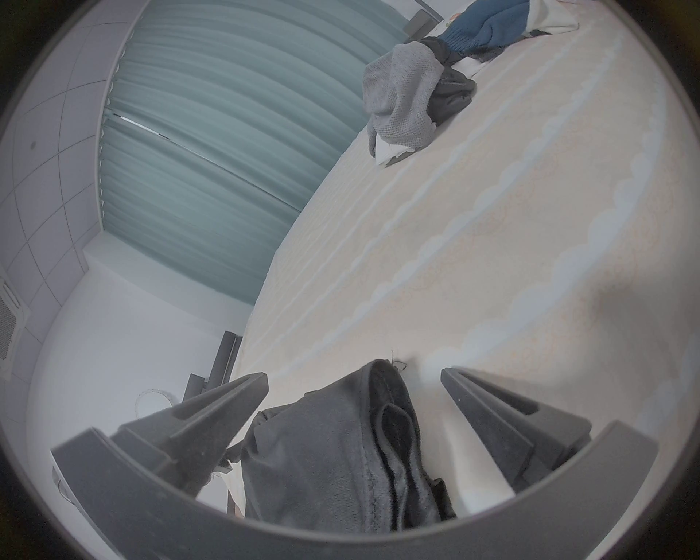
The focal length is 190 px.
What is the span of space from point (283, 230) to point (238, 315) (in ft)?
4.544

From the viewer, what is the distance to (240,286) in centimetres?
217.2

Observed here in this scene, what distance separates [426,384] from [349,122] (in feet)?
4.993

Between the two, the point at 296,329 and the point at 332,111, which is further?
the point at 332,111

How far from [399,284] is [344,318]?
0.075 meters

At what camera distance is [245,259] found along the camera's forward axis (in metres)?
1.888

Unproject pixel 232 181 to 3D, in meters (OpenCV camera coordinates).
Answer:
(-0.974, -0.826, 1.306)

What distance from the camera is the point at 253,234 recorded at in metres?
1.681

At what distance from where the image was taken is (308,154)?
122.9cm

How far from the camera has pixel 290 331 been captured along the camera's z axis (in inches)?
12.67

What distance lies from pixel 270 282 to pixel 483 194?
0.886 metres

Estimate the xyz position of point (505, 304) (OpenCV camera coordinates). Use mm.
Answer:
(79, 12, 80)

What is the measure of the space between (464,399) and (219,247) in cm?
224.4

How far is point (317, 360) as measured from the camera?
8.11 inches

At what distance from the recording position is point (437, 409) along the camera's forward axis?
3.32 inches

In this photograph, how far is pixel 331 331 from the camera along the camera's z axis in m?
0.208

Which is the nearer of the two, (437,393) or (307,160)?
(437,393)

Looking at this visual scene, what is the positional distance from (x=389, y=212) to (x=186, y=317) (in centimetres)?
270.0

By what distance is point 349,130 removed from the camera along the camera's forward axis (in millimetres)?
1119

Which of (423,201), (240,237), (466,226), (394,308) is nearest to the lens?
(466,226)

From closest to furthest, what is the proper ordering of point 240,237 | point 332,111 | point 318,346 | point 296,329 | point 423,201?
1. point 423,201
2. point 318,346
3. point 296,329
4. point 332,111
5. point 240,237

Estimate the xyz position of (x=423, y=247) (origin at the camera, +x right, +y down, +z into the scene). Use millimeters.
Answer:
(60, -27, 147)

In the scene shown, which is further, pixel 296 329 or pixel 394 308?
pixel 296 329
